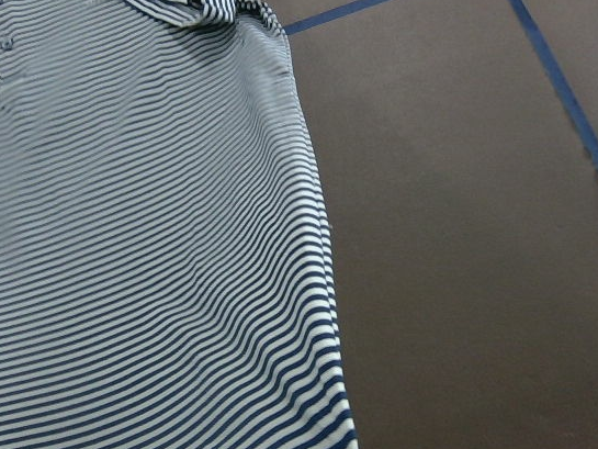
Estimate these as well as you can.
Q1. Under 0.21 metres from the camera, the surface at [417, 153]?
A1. nope

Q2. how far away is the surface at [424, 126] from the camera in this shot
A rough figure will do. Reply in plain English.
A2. The scene depth at the surface at [424, 126] is 0.37 metres.

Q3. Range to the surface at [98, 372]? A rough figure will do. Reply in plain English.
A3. Relative to the camera, the surface at [98, 372] sits at a depth of 0.27 metres.

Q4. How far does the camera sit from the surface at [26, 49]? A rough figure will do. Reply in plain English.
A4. The depth of the surface at [26, 49] is 0.38 metres.

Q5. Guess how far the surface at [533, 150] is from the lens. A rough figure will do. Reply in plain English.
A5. The z-distance from the camera to the surface at [533, 150] is 0.35 metres.

